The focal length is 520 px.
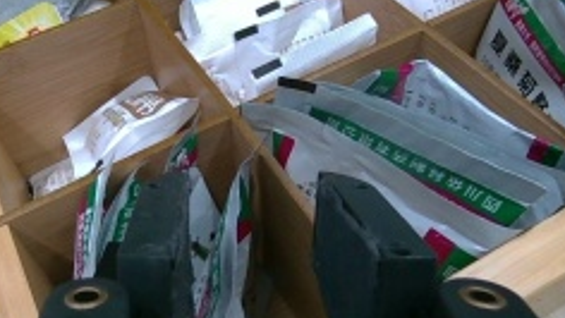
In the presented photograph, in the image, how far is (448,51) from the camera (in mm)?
167

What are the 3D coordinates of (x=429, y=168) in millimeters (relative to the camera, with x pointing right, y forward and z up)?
(38, 143, -3)

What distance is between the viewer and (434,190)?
0.437 ft

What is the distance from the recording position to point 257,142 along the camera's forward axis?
14.2 centimetres

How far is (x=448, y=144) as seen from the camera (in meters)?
0.138

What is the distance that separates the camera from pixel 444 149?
13.9 cm

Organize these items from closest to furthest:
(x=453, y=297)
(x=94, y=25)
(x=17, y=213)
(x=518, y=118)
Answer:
1. (x=453, y=297)
2. (x=17, y=213)
3. (x=518, y=118)
4. (x=94, y=25)

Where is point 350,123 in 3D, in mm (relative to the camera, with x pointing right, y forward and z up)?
(18, 146, 10)

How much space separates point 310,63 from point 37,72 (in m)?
0.098

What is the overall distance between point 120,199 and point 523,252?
95 millimetres

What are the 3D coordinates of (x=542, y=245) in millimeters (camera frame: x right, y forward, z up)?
(58, 126, -20)

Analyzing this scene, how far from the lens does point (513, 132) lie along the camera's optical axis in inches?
5.73

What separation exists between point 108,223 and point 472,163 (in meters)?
0.091

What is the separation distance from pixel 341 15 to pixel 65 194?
0.123 meters

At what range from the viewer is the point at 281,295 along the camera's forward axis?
180mm

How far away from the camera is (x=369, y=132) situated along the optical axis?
5.72 inches

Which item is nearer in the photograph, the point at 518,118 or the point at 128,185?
the point at 128,185

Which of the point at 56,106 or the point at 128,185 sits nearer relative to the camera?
the point at 128,185

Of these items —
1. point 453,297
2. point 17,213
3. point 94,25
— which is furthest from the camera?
point 94,25

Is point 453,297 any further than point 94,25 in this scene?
No

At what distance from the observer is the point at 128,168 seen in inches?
5.38

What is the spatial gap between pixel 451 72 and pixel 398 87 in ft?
0.057

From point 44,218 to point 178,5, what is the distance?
4.00 inches
